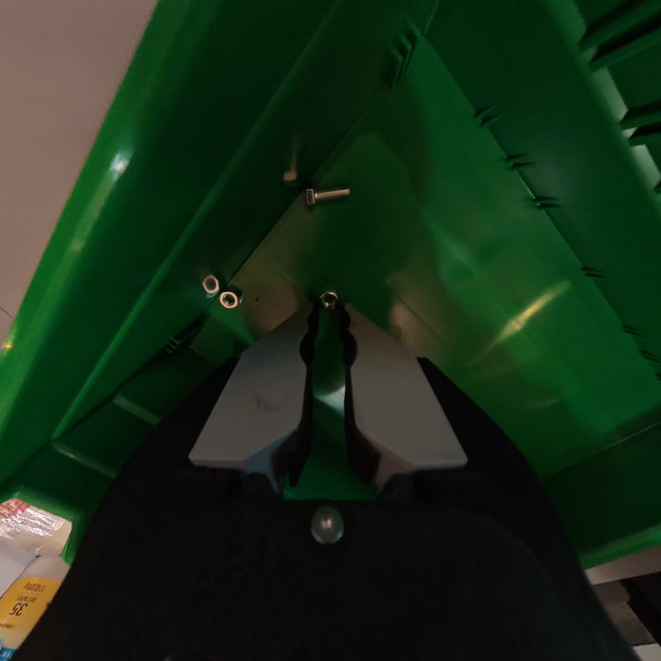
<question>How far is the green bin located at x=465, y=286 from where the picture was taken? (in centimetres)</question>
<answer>14.9 centimetres</answer>
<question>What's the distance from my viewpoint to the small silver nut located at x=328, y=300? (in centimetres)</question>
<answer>15.5 centimetres</answer>
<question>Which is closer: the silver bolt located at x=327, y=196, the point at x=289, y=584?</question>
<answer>the point at x=289, y=584</answer>
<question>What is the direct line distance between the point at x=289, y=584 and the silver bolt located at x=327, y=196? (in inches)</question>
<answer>5.1 inches</answer>
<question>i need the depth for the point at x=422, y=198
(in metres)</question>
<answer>0.131 metres</answer>
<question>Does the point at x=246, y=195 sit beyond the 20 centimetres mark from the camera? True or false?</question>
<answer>false</answer>
